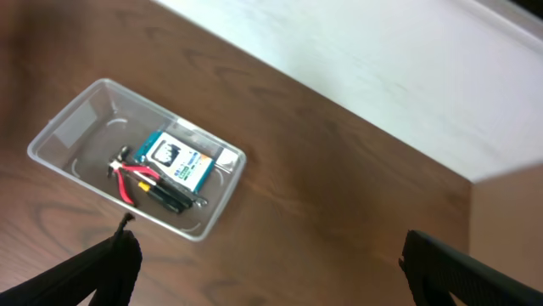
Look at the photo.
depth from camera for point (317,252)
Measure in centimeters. 59 centimeters
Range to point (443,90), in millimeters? 622 millimeters
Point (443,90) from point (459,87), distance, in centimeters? 3 centimeters
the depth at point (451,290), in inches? 3 inches
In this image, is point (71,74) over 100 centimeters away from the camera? Nope
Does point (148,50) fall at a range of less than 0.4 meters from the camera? Nope
